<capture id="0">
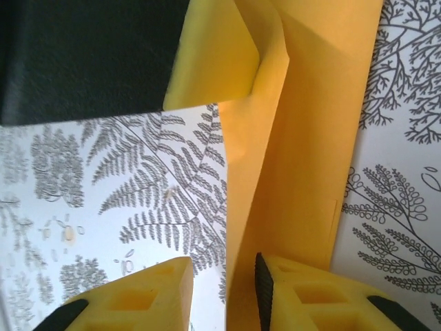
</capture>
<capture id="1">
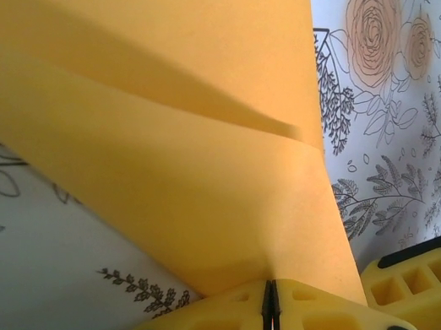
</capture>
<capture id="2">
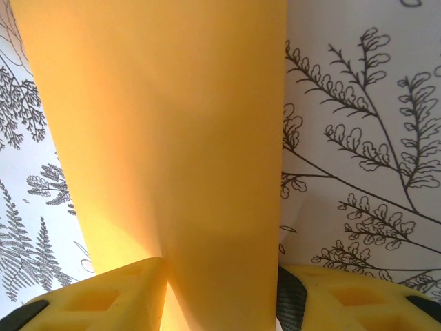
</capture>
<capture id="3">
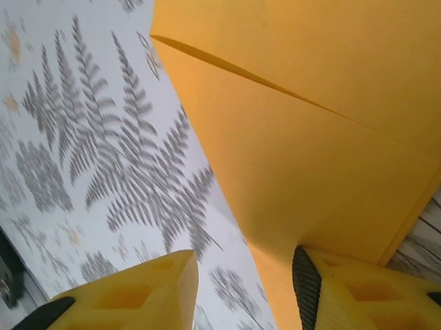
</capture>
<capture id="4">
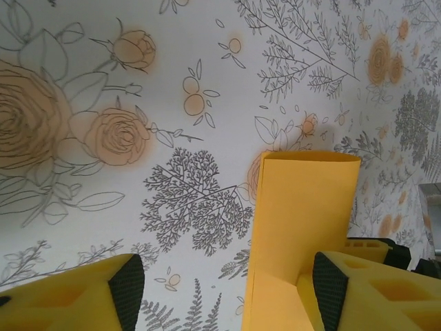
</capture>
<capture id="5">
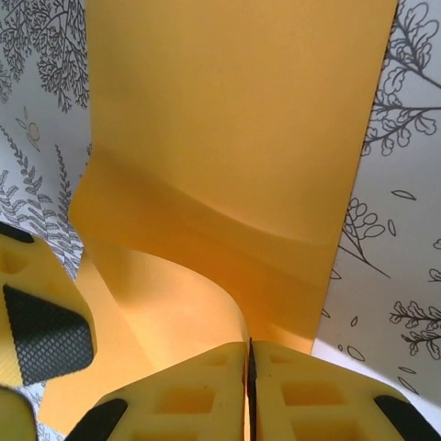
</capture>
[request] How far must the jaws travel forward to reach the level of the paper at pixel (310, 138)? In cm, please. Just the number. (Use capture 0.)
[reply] 1.5
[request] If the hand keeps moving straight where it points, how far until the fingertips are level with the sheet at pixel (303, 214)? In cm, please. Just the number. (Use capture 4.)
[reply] 9.1
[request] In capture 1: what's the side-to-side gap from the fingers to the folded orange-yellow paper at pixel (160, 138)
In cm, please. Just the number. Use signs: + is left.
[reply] 2.2
